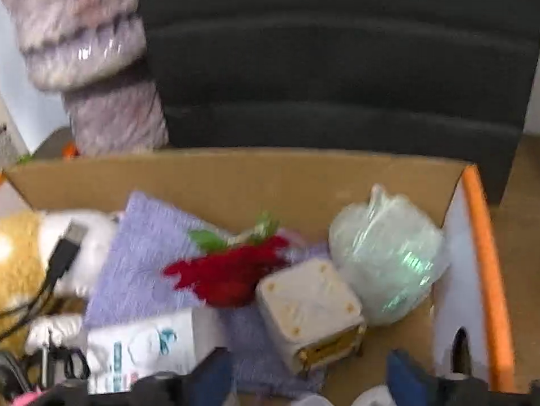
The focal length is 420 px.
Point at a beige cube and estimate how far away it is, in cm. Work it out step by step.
Position in the image: (310, 312)
Opposite edges: (294, 266), (331, 362)
Span in the image = sqrt((331 - 294)^2 + (362 - 266)^2) = 103 px
Physical span ≈ 5.0 cm
Distance = focal length * physical span / span in the image = 420 * 5.0 / 103 = 20.4 cm
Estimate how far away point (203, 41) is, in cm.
24.5
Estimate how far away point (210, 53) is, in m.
0.251
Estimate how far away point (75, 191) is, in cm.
25.1
